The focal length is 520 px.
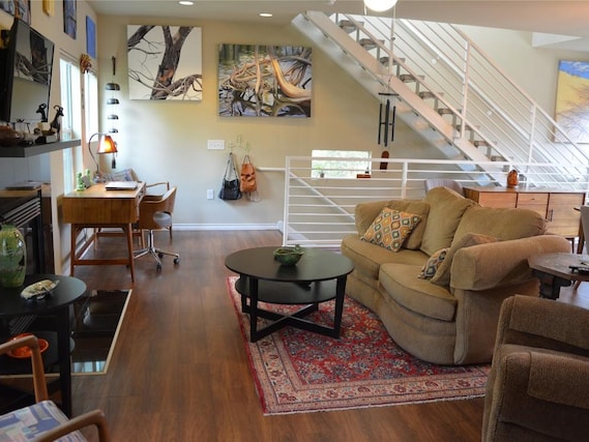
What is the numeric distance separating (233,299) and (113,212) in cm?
130

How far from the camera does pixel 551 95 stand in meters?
7.90

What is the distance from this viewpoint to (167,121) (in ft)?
22.2

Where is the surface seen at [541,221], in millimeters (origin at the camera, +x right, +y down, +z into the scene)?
(1539, 0, 3240)

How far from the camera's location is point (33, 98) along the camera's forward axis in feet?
11.0

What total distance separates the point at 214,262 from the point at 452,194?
8.36ft

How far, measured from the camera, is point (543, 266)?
2.77 meters

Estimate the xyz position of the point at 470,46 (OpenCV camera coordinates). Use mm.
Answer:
(2186, -2175, 6462)

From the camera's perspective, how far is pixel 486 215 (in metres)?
3.54

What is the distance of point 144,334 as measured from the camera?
3481 millimetres

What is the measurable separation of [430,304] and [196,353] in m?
1.46

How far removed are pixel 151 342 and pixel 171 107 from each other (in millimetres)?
4134

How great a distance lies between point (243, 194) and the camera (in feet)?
23.3

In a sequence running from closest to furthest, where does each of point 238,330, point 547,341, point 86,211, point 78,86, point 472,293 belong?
point 547,341, point 472,293, point 238,330, point 86,211, point 78,86

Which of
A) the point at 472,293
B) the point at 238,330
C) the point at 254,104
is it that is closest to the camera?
the point at 472,293

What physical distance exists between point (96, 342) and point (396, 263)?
83.0 inches

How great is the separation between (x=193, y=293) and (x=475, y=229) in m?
2.32

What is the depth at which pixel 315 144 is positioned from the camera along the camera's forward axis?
23.5 ft

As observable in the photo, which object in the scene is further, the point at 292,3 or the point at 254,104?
the point at 254,104

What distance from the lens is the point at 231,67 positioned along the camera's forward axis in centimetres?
673

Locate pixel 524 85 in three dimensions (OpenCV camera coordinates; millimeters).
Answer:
(3455, -2040, 7828)

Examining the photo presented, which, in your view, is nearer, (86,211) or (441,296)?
(441,296)

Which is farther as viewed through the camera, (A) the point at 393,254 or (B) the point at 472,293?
(A) the point at 393,254
